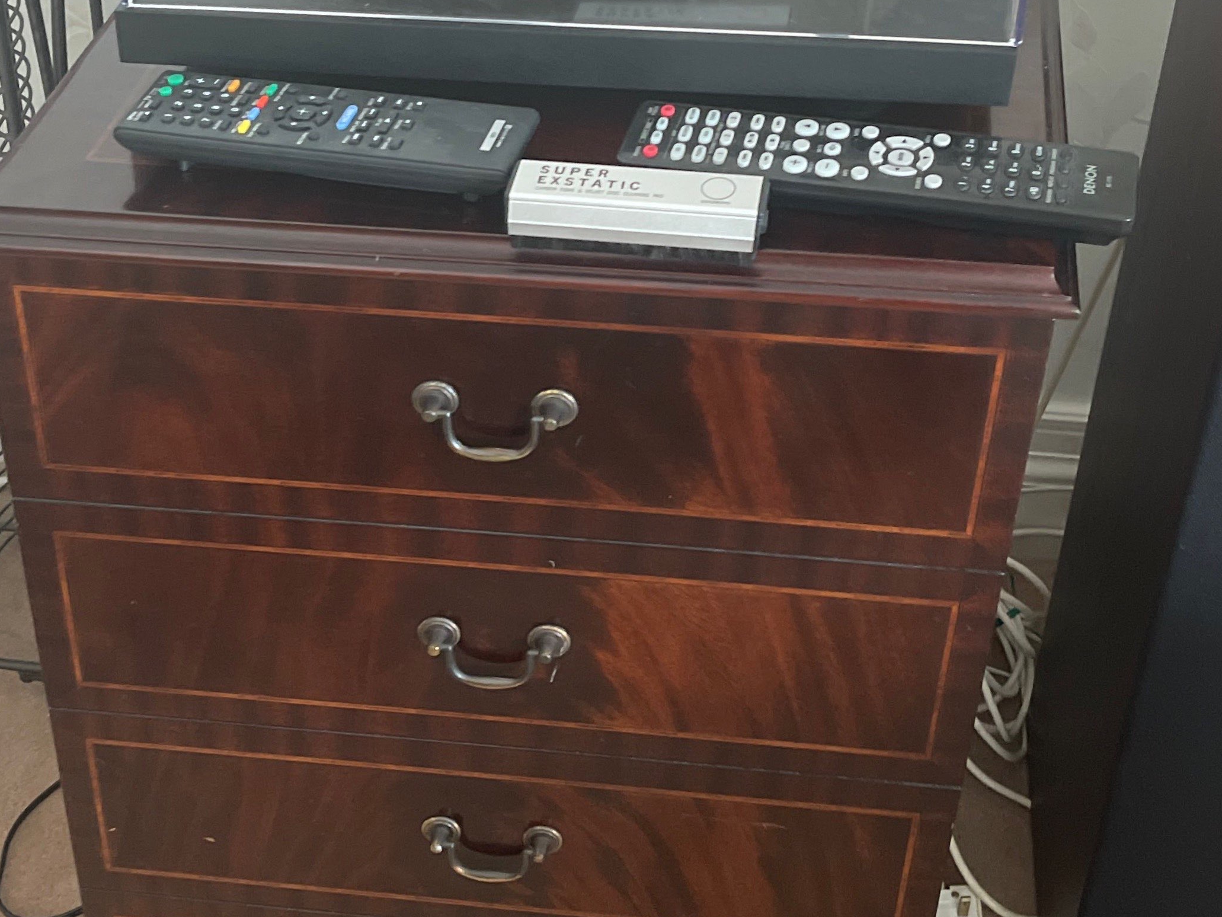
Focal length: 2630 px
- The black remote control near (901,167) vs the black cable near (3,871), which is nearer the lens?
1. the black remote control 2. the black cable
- 1.
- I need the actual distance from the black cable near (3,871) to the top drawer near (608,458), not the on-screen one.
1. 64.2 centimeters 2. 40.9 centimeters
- 1.
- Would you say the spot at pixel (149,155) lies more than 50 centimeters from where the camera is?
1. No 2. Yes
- 2.
